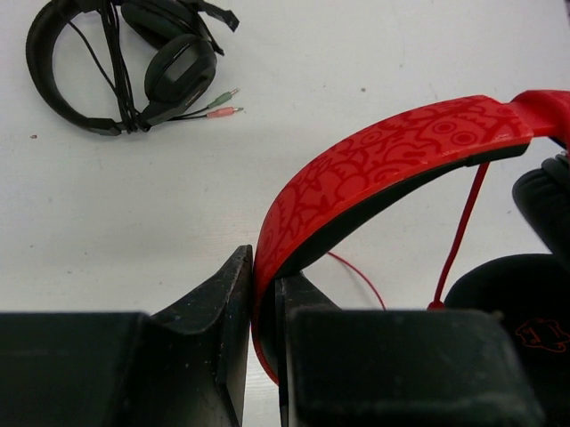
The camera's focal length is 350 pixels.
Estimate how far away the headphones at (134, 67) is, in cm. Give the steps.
True size ≈ 19.3 cm
Endpoints: (28, 67), (215, 67)
Apparent size = 215 − 28 = 187 px
Depth = focal length × true size / apparent size = 350 × 19.3 / 187 = 36.1 cm
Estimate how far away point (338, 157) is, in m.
0.104
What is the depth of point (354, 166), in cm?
9.9
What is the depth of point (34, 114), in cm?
39.0
